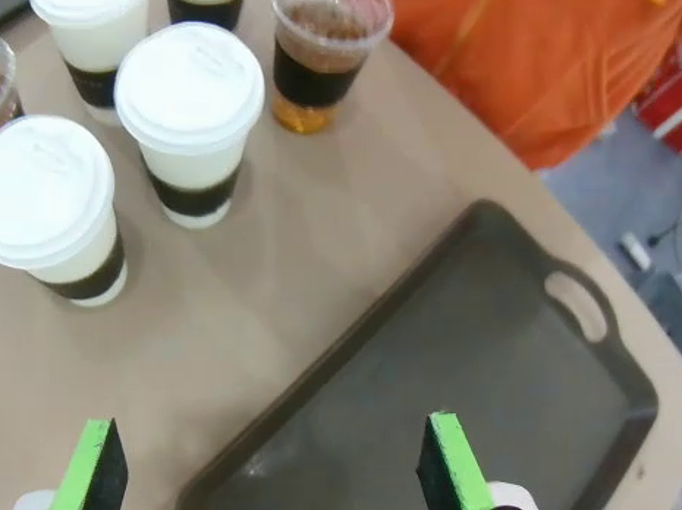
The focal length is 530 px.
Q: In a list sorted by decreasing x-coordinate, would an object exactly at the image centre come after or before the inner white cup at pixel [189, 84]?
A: Before.
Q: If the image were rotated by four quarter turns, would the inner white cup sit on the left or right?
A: Left.
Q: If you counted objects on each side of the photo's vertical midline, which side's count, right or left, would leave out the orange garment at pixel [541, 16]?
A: Left.
